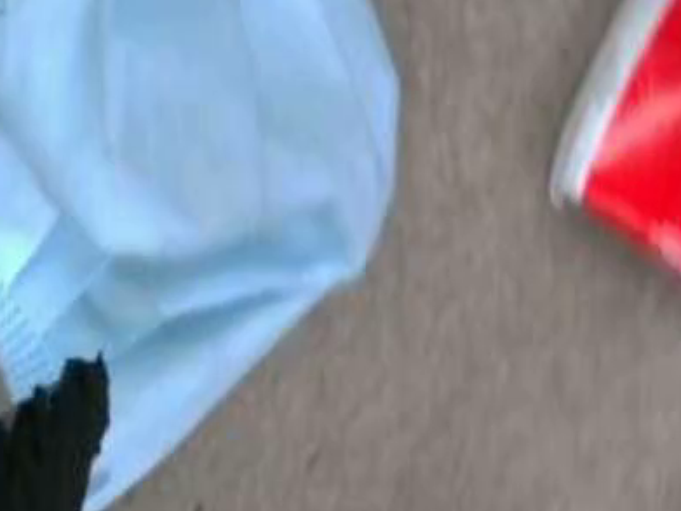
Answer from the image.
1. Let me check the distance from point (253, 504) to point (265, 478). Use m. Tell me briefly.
The actual distance between point (253, 504) and point (265, 478) is close to 0.006 meters.
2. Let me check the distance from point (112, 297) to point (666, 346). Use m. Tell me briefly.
The actual distance between point (112, 297) and point (666, 346) is close to 0.160 meters.
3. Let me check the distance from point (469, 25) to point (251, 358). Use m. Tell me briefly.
The actual distance between point (469, 25) and point (251, 358) is close to 0.087 meters.
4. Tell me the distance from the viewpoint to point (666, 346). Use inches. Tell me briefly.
From where the picture was taken, point (666, 346) is about 9.8 inches away.
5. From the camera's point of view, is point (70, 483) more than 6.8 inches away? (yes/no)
no
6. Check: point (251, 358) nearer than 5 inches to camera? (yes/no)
no
